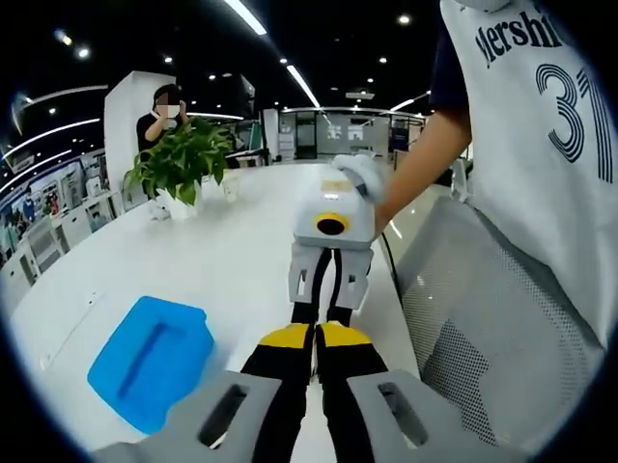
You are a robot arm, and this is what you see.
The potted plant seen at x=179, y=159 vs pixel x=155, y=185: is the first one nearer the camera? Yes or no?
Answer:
Yes
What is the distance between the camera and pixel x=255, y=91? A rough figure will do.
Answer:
1608 millimeters
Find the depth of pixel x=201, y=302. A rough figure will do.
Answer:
278 millimeters
